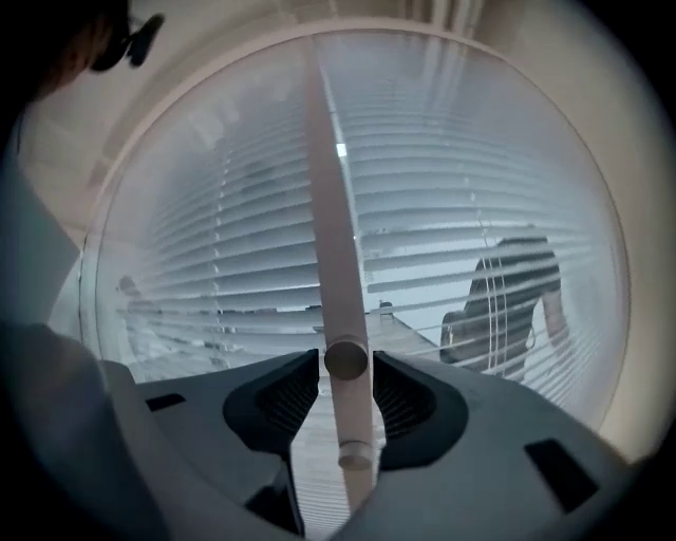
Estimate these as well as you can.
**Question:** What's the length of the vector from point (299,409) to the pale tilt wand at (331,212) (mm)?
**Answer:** About 142 mm.

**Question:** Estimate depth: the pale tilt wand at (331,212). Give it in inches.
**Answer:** About 4.9 in.

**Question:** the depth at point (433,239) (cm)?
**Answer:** About 16.5 cm.

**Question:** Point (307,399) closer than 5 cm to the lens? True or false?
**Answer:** False.

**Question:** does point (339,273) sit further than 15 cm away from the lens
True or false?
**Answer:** False.

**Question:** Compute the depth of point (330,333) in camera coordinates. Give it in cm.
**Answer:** About 11.5 cm.

